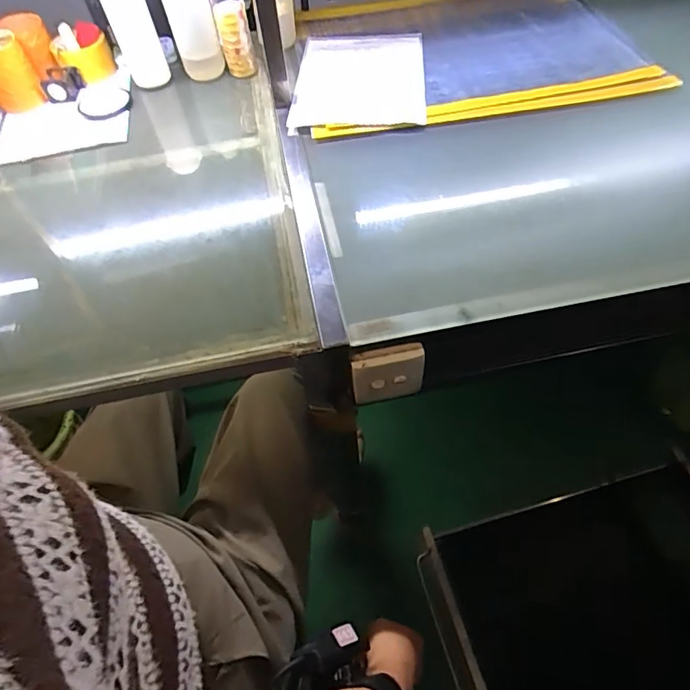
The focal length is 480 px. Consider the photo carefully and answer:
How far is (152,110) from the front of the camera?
0.832 m

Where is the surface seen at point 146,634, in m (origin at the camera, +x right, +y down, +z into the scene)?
(-0.132, 0.193, 0.322)

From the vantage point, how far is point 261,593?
46.4cm

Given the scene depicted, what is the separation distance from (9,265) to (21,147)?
22.9 cm

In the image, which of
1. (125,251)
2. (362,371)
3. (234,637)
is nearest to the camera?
(234,637)

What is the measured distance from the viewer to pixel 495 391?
1414 mm

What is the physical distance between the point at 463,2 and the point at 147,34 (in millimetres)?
604

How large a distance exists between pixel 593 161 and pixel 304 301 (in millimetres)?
665

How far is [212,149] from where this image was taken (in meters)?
0.772

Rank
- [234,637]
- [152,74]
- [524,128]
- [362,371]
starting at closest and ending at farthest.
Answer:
[234,637] → [362,371] → [524,128] → [152,74]

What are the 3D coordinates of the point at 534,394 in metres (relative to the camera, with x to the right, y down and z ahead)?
(0.543, 0.141, 1.375)

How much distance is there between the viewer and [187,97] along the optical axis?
84.8cm

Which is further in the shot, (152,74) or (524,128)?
(152,74)

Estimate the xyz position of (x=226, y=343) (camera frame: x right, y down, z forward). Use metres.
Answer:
(-0.132, -0.002, 0.538)

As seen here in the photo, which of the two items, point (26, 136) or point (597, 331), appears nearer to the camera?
point (597, 331)

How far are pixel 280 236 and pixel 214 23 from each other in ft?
1.352

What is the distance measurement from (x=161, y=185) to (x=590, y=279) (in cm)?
61.6

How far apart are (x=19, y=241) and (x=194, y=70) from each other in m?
0.468

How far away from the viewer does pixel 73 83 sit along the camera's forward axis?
822 millimetres

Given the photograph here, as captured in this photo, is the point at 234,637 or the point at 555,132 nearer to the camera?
the point at 234,637

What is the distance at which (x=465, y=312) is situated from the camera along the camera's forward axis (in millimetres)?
540

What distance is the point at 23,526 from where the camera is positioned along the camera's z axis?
20.4cm

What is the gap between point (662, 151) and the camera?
894mm
